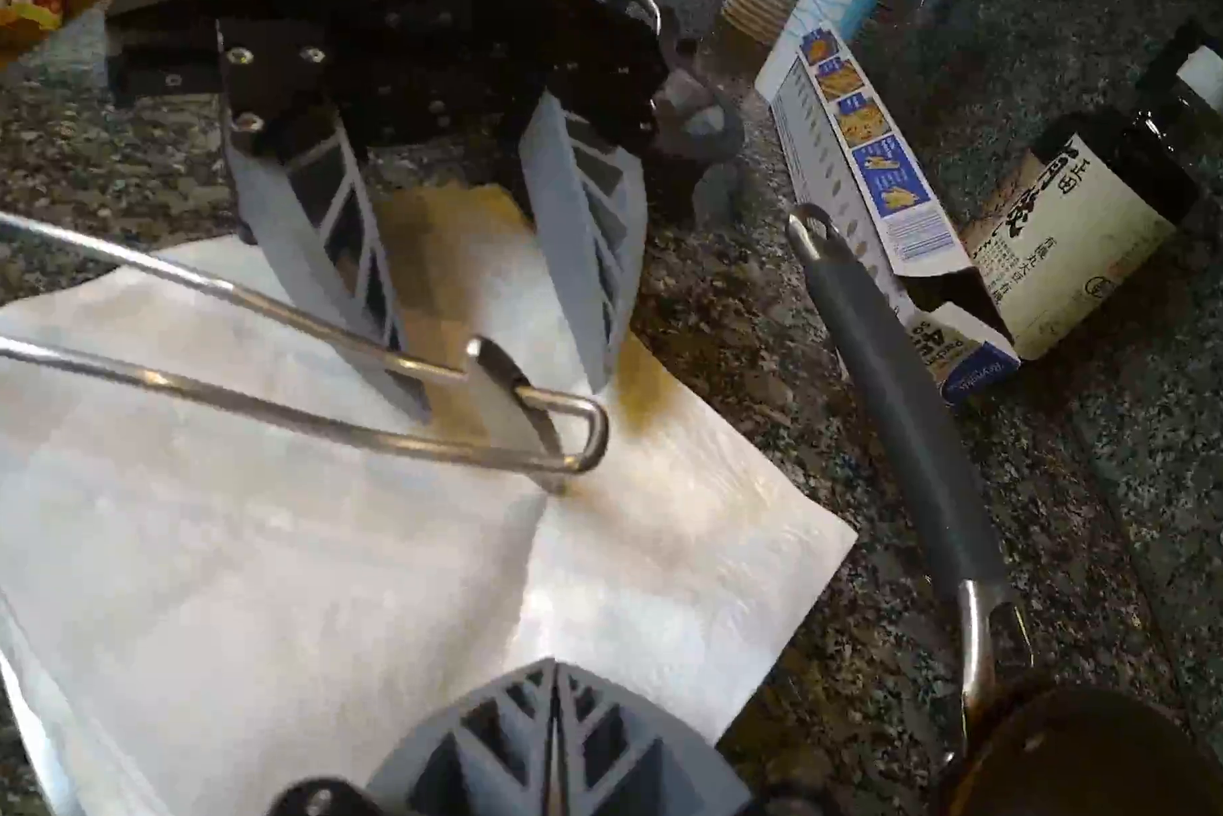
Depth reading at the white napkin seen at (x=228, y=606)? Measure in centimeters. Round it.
The white napkin seen at (x=228, y=606) sits about 11 centimetres away.
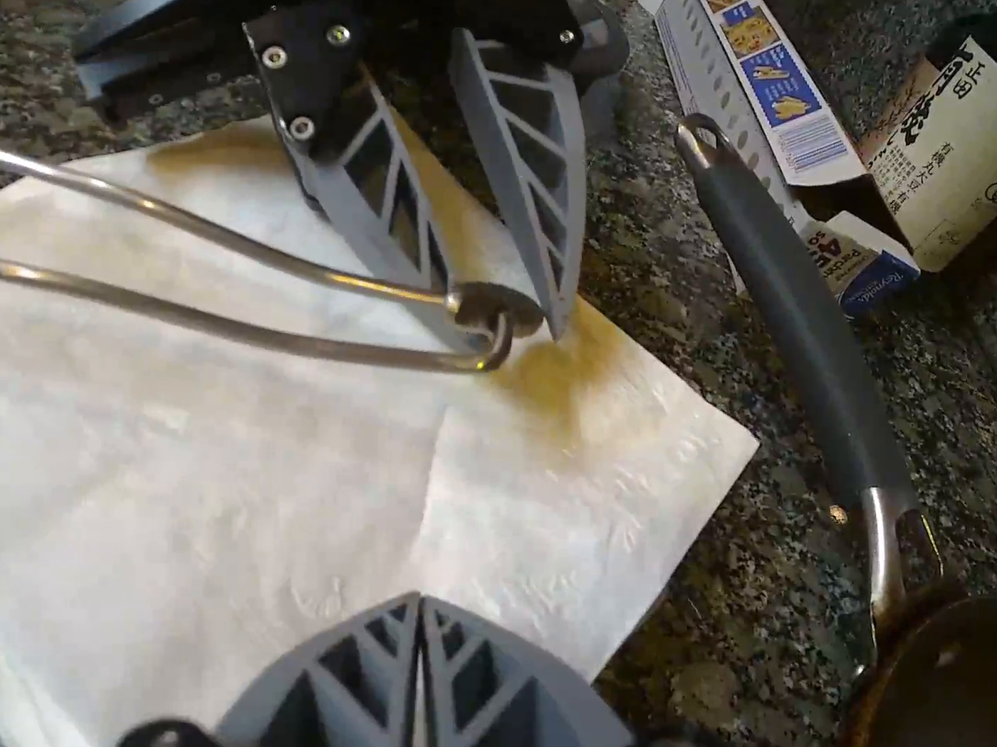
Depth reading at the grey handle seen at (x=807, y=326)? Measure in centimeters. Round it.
The grey handle seen at (x=807, y=326) sits about 21 centimetres away.
